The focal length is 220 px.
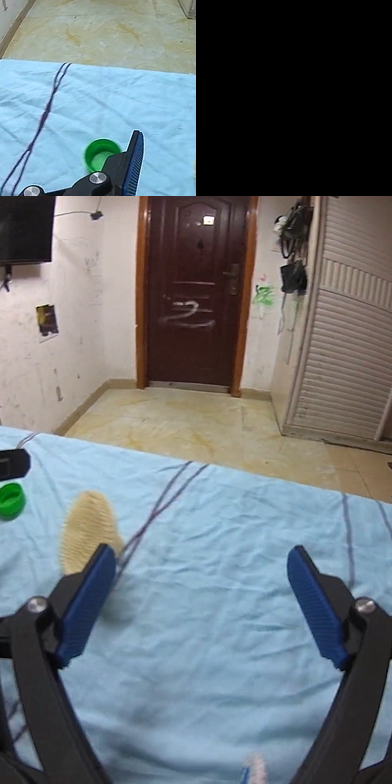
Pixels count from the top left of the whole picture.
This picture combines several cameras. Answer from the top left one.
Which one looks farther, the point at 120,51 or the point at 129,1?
the point at 129,1

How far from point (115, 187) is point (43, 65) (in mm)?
216

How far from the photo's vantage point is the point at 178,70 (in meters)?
1.305

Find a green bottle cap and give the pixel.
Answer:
[101,154]

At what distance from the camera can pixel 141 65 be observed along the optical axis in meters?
1.353

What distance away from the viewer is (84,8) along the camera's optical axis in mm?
1875

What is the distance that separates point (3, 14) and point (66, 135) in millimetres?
1601

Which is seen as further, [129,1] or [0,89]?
[129,1]

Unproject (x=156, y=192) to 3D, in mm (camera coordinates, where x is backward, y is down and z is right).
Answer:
(-164, 78, 43)

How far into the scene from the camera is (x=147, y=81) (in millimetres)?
240

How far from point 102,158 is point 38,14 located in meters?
1.943

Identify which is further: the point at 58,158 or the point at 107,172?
the point at 58,158

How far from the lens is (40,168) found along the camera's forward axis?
0.612 ft

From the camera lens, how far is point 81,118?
0.711 feet

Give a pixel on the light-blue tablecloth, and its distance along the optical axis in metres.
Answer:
(168, 96), 0.224 metres

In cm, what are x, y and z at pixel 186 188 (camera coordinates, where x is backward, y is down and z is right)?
(-16.2, 7.7, 6.8)

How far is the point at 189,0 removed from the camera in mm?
1618

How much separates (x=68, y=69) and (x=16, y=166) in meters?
0.127

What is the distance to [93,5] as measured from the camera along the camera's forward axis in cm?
190.4
